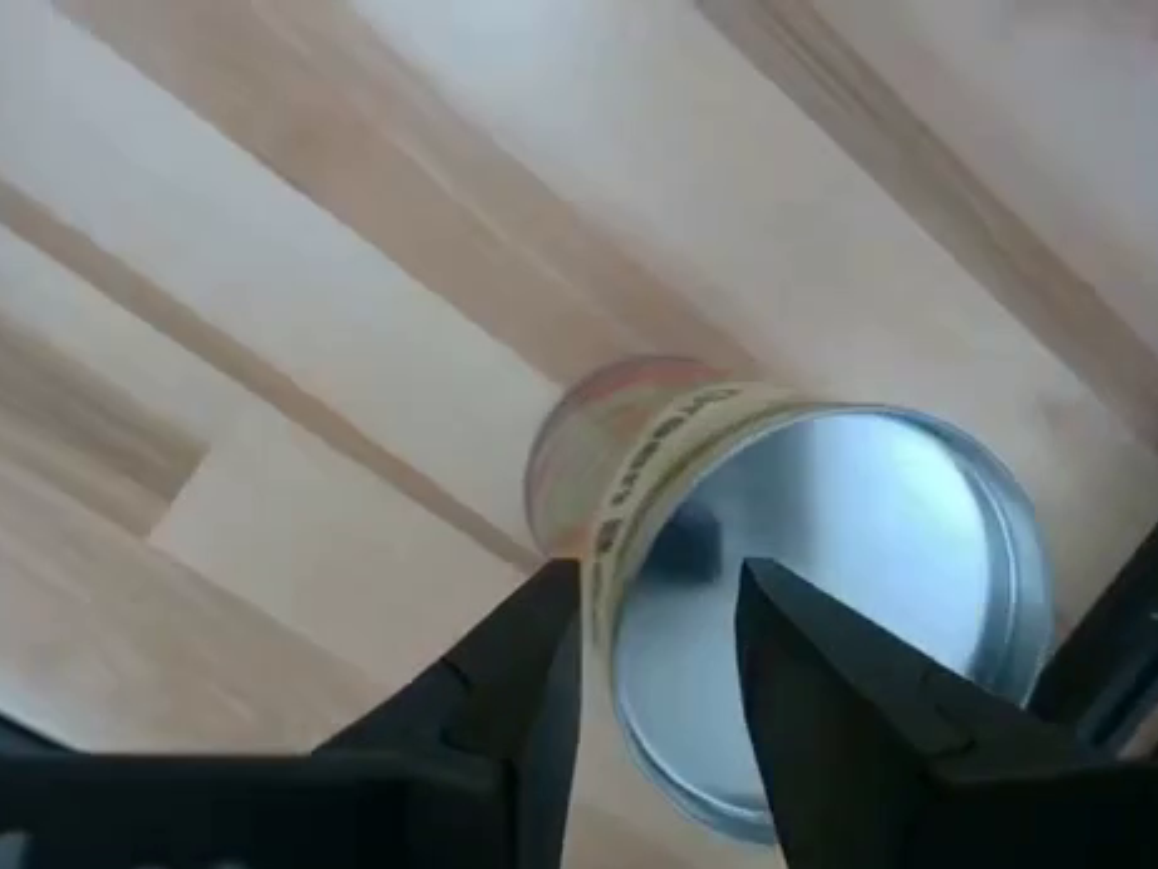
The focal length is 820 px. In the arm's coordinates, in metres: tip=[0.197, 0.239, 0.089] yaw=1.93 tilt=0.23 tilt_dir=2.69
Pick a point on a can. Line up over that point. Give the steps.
Can: pixel (704, 468)
Spot straight below the gripper: (657, 589)
Gap right in the picture: about 0.005 m
Gap up in the picture: about 0.017 m
Picture right, in the arm's axes = (cos(yaw), sin(yaw)) = (cos(1.93), sin(1.93)) = (-0.352, 0.936)
Picture up, in the arm's axes = (-sin(yaw), cos(yaw)) = (-0.936, -0.352)
Move = gap right * picture right + gap up * picture up = 0.005 * (-0.352, 0.936) + 0.017 * (-0.936, -0.352) = (-0.018, -0.001) m
Target = tip + move = (0.197, 0.239) + (-0.018, -0.001) = (0.179, 0.238) m
Length of the move = sqrt((-0.018)^2 + (-0.001)^2) = 0.018 m
Lined up already (within 0.02 m)? 0.018 < 0.02, so yes
